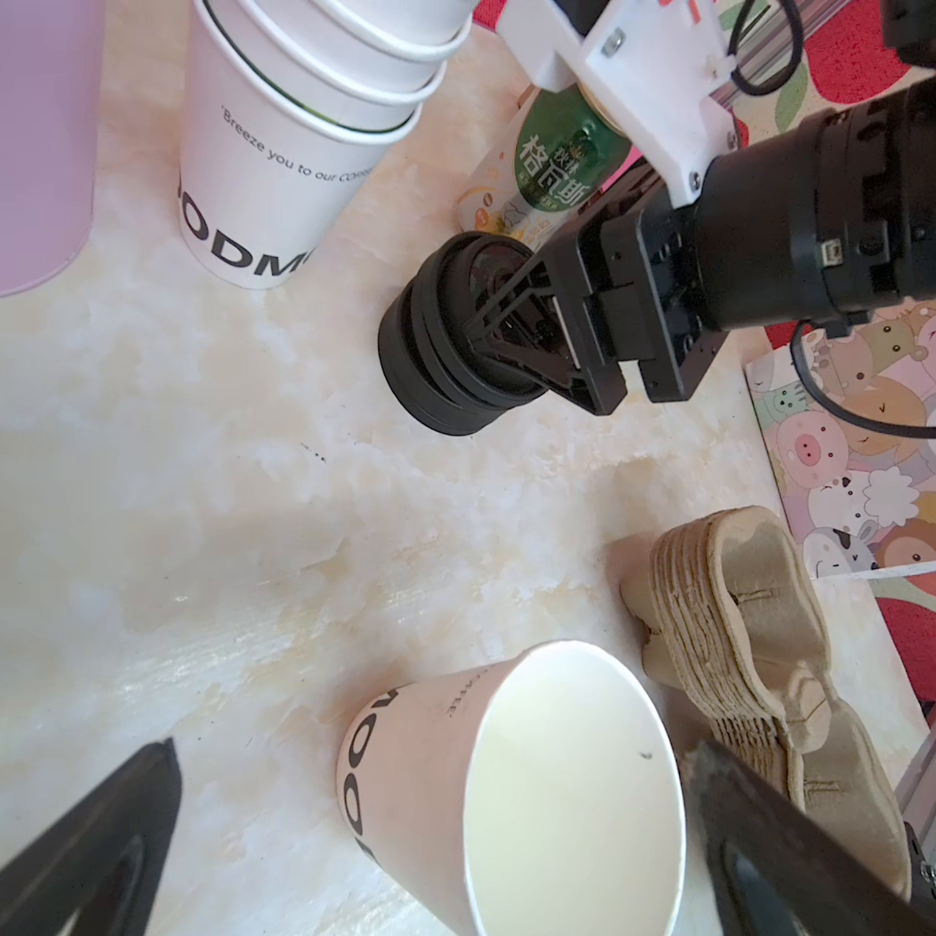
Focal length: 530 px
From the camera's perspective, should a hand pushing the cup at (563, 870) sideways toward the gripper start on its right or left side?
right
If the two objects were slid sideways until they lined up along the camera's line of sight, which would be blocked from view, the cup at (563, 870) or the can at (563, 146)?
the can
